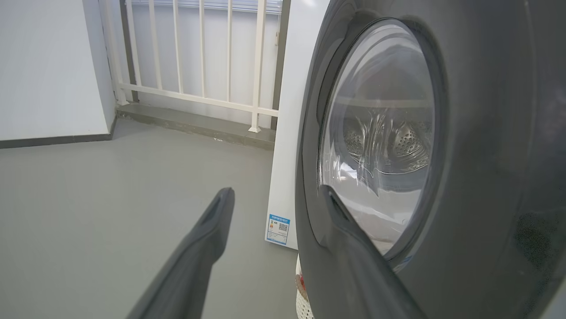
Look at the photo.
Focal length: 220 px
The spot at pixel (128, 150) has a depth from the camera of 39.7 in.
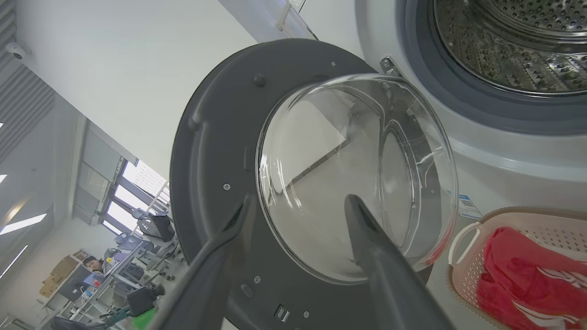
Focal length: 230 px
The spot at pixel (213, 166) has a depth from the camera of 8.9 in.
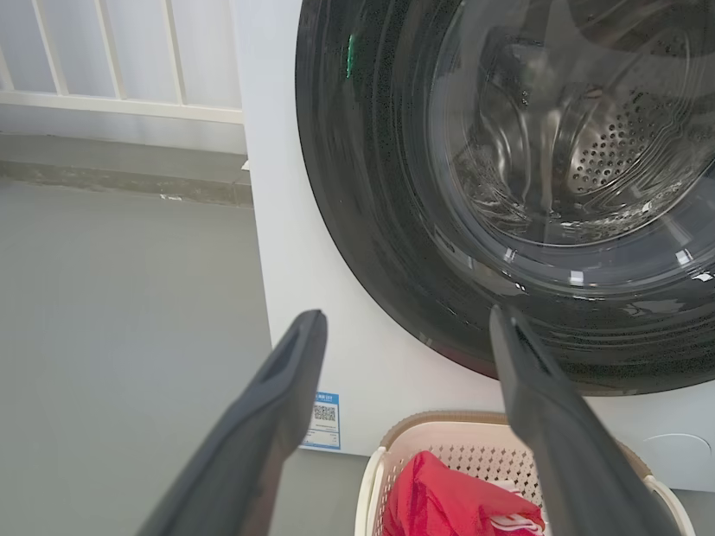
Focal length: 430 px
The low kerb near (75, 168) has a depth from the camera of 43.3 in.
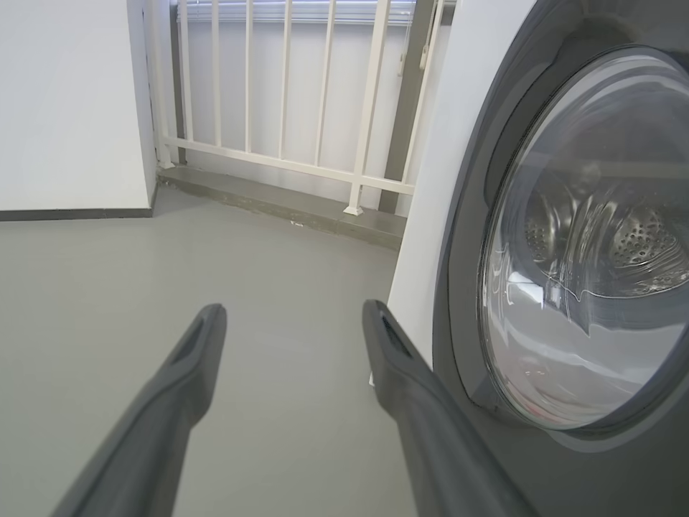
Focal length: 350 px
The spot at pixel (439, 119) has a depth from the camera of 19.0 in.
